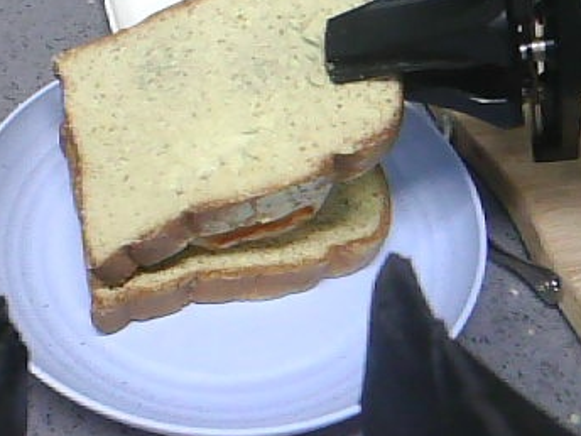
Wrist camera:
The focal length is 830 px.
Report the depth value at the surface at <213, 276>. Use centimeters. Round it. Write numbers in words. thirty-four centimetres
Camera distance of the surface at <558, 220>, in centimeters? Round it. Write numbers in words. thirty-nine centimetres
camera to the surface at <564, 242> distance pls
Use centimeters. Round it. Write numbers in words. thirty-eight centimetres
